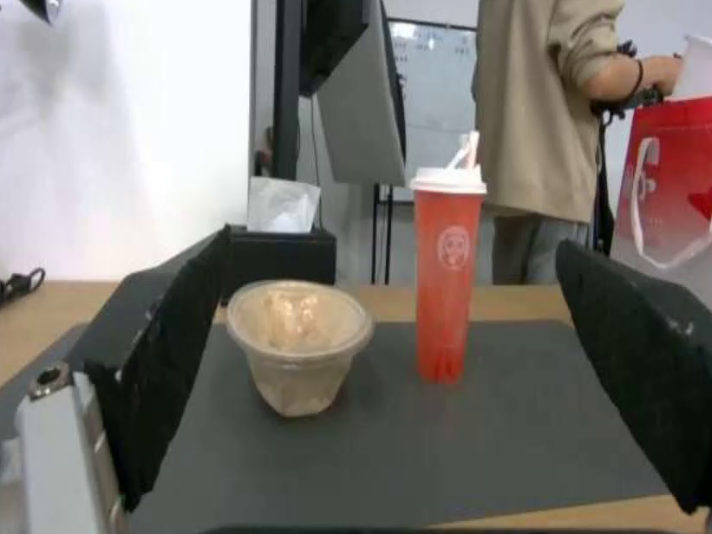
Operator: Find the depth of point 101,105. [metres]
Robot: around 0.780 metres
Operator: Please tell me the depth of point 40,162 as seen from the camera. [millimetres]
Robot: around 771 millimetres
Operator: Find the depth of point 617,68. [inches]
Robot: around 43.2 inches
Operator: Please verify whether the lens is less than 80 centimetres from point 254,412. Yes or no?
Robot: yes
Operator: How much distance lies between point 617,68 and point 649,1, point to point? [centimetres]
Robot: around 259.2 centimetres
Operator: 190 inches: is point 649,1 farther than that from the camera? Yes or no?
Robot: no
